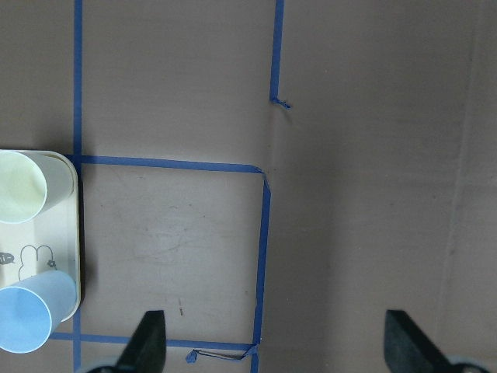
- If the gripper swept sideways toward the blue cup at pixel (x=27, y=323), which of its sides, right or left, would the gripper reach first, as seen from the camera?
1. left
2. right
- 2
- If the blue cup at pixel (x=27, y=323) slid straight toward the gripper, which way would it move across this image, left or right?
1. left
2. right
- 2
